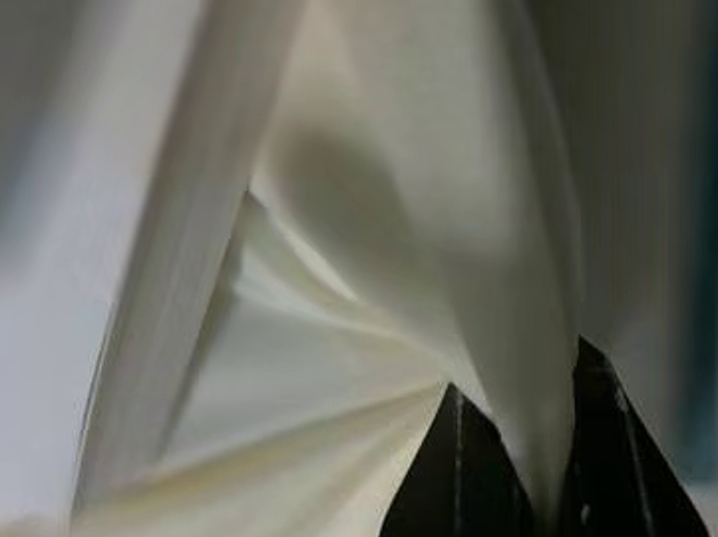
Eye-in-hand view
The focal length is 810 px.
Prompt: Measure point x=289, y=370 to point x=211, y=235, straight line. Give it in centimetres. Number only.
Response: 2.3

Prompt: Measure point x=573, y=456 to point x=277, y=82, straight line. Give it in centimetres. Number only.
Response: 5.8

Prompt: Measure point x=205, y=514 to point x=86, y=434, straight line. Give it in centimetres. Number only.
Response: 2.2

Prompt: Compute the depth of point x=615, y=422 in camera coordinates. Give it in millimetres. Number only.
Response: 77

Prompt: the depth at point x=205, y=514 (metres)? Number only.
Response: 0.130

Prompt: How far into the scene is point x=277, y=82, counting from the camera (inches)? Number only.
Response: 4.1

